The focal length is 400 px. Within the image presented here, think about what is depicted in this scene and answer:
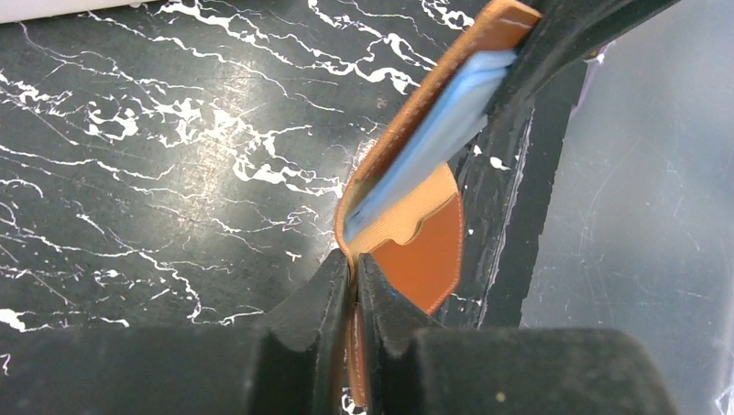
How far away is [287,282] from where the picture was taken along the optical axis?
39.6 cm

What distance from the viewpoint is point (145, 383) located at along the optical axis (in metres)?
0.030

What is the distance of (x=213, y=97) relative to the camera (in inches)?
15.17

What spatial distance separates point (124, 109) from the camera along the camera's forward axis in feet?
1.181

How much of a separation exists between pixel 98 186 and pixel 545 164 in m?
0.494

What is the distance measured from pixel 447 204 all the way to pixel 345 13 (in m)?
0.323

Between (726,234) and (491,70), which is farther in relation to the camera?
(726,234)

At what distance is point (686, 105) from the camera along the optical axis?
1.943ft

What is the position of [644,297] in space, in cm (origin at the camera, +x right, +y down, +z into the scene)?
(38.0, 12.3, 54.3)

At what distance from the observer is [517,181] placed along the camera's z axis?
0.488 m

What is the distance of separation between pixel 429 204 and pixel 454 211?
0.076ft

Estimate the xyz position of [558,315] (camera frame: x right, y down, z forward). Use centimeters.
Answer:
(23.9, 13.5, 49.5)

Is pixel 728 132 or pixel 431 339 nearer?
pixel 431 339

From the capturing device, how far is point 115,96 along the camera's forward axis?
0.358 meters

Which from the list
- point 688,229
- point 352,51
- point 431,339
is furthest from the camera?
point 688,229

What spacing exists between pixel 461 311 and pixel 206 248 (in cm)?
28.6

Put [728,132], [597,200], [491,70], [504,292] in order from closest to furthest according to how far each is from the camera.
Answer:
1. [491,70]
2. [504,292]
3. [597,200]
4. [728,132]

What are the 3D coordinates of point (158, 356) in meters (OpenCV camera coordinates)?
(-0.017, 0.012, 0.031)

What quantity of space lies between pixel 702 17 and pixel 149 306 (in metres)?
0.845

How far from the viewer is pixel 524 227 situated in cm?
48.7

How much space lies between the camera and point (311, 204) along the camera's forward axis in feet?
1.340

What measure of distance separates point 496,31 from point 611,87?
0.552 metres

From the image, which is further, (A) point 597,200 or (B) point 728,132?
(B) point 728,132
